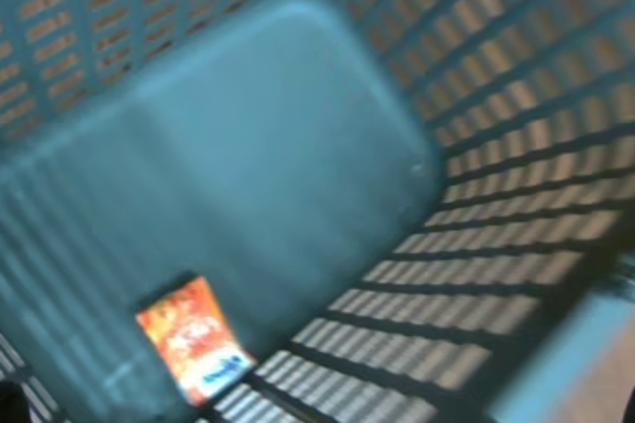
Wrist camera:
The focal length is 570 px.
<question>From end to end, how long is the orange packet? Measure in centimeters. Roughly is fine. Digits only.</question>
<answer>7</answer>
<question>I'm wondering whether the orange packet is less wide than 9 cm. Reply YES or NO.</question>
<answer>YES</answer>
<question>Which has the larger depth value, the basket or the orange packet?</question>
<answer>basket</answer>
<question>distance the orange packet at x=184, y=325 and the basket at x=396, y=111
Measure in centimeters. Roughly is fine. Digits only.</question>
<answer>26</answer>
